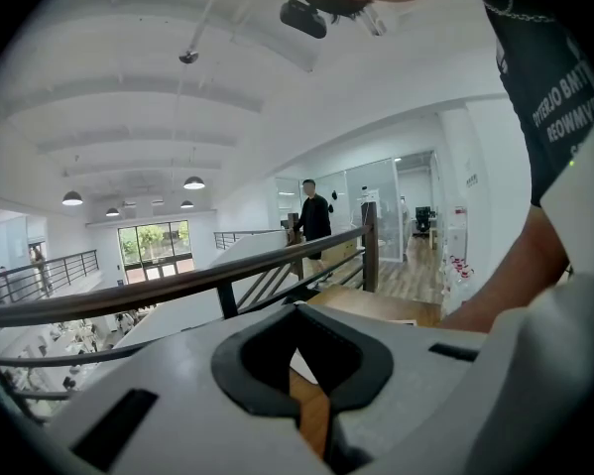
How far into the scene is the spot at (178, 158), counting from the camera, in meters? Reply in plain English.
The spot at (178, 158) lies at roughly 3.484 meters from the camera.
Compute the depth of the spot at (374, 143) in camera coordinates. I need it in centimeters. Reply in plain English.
In this image, the depth of the spot at (374, 143) is roughly 260.7 centimeters.
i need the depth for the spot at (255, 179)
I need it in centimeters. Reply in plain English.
Measured from the camera, the spot at (255, 179) is 324.9 centimeters away.
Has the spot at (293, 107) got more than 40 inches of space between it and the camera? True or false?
true
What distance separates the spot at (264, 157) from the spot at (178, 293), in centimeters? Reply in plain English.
The vector from the spot at (264, 157) to the spot at (178, 293) has a length of 311.2 centimeters.
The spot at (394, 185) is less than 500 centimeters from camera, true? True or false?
true
